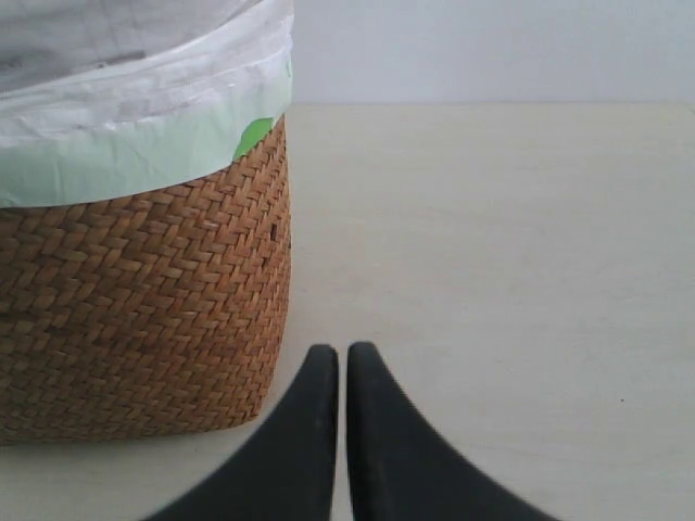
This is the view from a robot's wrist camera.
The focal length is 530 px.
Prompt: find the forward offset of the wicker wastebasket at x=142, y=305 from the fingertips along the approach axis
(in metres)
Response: 0.104 metres

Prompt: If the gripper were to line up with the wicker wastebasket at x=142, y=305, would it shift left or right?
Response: Left

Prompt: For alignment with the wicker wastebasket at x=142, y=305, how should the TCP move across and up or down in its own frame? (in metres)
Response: Left by 0.085 metres; down by 0.035 metres

